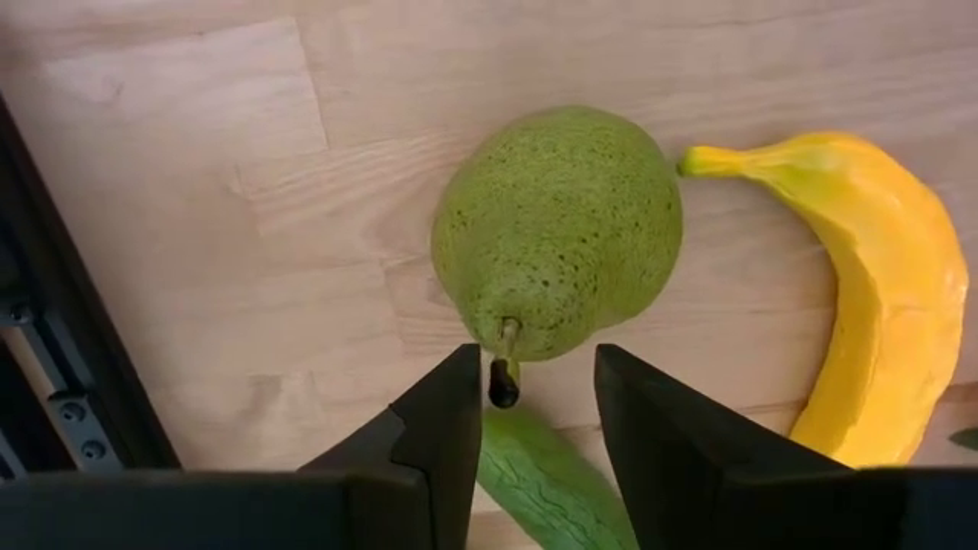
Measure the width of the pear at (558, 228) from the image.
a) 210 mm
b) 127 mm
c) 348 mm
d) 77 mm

d) 77 mm

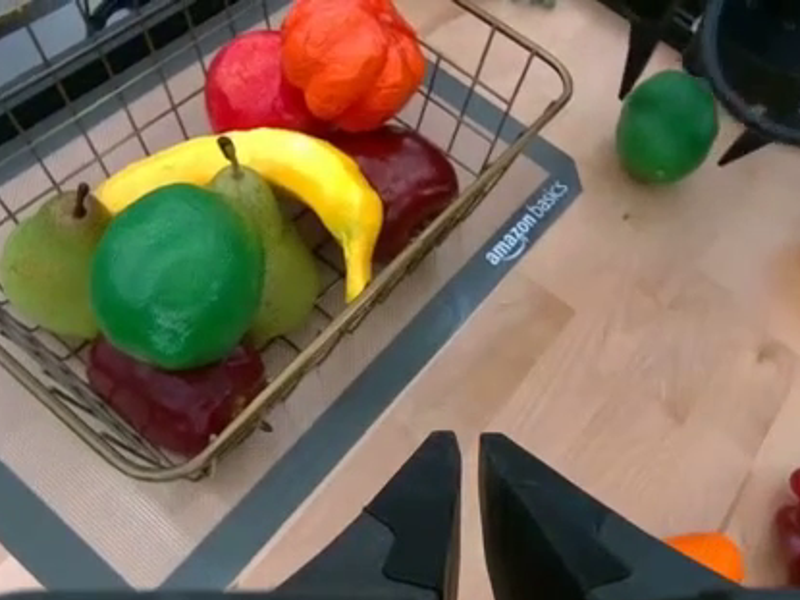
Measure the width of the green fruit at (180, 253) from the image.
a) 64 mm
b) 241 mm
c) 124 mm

a) 64 mm

